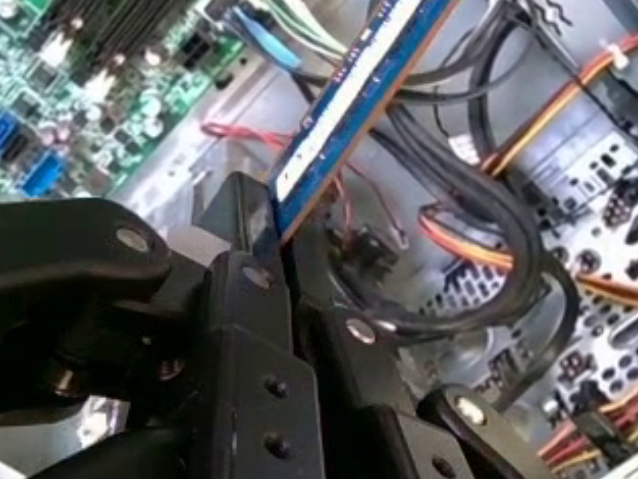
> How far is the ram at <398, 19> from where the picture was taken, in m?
0.144
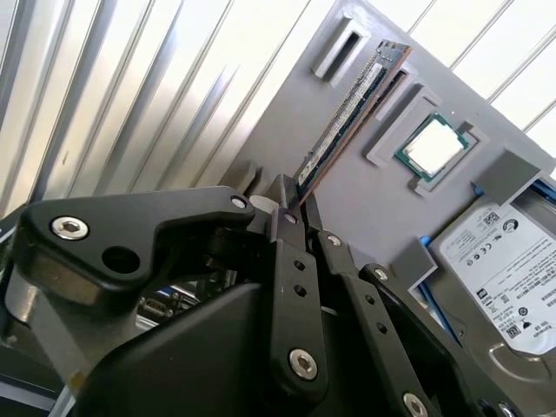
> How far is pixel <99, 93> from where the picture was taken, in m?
0.230
